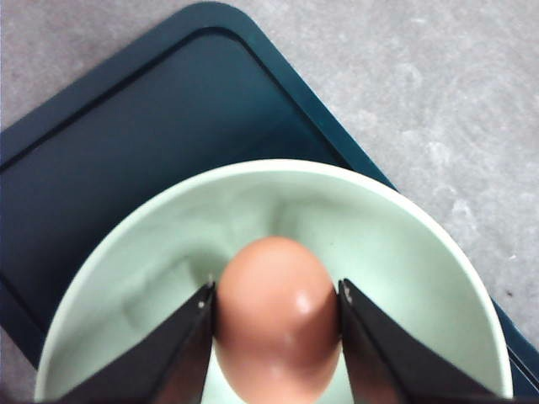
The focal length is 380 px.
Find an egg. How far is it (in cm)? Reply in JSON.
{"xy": [278, 344], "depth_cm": 10.5}
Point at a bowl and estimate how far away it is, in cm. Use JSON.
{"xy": [373, 239], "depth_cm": 14.3}
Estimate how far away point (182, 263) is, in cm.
14.6
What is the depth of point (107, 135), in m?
0.17
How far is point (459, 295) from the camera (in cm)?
12.3
